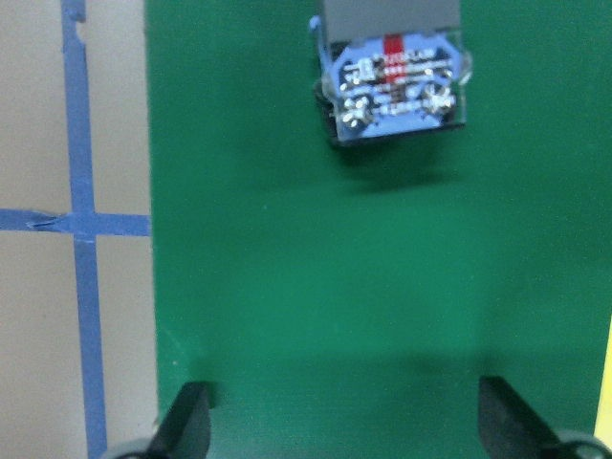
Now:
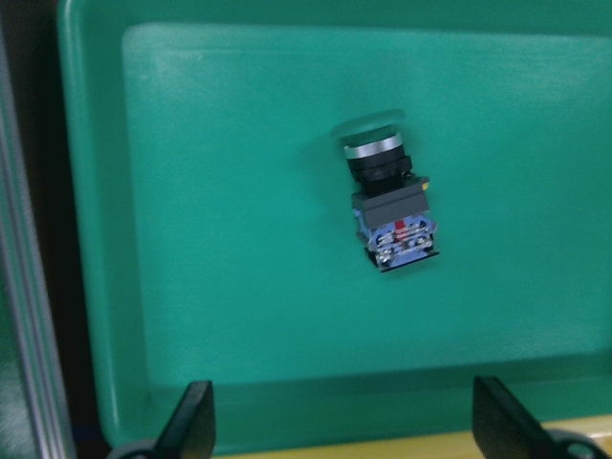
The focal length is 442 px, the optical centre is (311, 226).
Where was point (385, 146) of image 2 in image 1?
out of view
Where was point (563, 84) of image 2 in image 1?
out of view
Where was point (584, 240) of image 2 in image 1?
out of view
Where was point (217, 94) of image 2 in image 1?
out of view
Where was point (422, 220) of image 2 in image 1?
moved
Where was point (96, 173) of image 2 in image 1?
out of view
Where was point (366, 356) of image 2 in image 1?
out of view
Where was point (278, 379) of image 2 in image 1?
out of view
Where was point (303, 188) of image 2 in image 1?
out of view
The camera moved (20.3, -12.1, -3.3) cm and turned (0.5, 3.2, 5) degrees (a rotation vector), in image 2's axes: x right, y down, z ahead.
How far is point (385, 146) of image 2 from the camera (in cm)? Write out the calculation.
Match in image 1: out of view, so can't triangulate
Estimated depth ≈ 21.5 cm
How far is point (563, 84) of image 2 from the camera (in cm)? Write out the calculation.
Match in image 1: out of view, so can't triangulate
Estimated depth ≈ 24.7 cm
